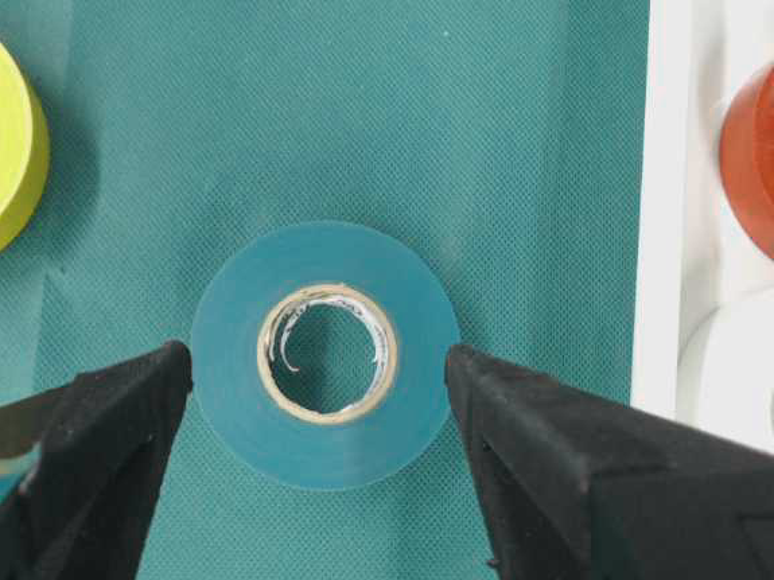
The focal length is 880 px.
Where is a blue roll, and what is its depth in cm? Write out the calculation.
Location: (353, 447)
Opposite edges: (303, 488), (342, 224)
Apparent size = sqrt((342 - 303)^2 + (488 - 224)^2) = 267 px
Physical size: about 7.0 cm
Distance = focal length * physical size / apparent size = 880 * 7.0 / 267 = 23.1 cm
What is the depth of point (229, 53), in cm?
25.4
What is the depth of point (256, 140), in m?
0.25
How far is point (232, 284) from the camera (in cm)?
22.9
